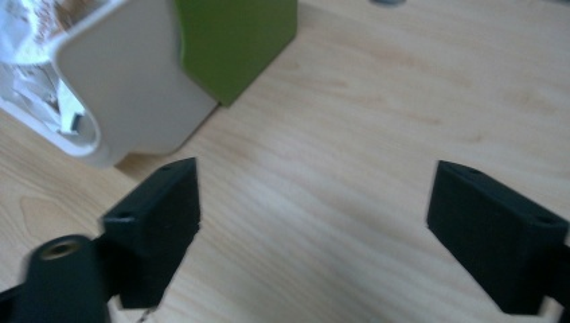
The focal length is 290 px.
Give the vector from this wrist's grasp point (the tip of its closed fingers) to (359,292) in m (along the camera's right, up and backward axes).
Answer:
(0.035, -0.071, -0.058)

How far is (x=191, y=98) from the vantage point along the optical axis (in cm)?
21.3

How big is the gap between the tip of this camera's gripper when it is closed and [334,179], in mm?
103

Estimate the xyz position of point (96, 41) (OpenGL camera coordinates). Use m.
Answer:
(-0.086, 0.055, -0.133)

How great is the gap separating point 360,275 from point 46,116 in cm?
20.8

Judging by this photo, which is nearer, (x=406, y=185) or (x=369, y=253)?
(x=369, y=253)

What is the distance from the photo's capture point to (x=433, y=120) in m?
0.24

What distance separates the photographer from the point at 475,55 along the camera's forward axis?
285mm

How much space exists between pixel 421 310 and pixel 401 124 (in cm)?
13.7

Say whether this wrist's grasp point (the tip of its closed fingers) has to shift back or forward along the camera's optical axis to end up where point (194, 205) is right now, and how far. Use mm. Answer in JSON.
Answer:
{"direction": "back", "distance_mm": 24}

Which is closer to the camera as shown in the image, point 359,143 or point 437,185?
point 437,185

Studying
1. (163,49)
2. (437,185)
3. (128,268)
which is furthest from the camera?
(163,49)

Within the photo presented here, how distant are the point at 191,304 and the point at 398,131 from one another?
19.3 cm

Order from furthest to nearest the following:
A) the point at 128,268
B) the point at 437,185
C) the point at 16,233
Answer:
the point at 16,233 → the point at 437,185 → the point at 128,268

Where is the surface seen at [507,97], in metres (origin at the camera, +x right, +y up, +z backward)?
(0.195, 0.056, -0.254)

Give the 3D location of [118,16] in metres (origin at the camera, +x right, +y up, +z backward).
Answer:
(-0.078, 0.068, -0.137)

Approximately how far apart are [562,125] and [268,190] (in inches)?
9.60

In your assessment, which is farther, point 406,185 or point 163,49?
point 406,185

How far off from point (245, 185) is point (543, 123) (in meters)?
0.25

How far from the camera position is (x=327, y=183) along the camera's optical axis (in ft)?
0.69

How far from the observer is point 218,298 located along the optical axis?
0.17m

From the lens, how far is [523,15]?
1.053 ft

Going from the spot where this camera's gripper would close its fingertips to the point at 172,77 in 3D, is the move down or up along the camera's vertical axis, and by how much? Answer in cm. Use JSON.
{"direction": "up", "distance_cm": 6.0}

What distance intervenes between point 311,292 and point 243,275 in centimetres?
4.1

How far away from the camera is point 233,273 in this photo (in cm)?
17.7

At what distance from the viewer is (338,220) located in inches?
7.68

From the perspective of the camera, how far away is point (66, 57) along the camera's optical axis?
0.12 m
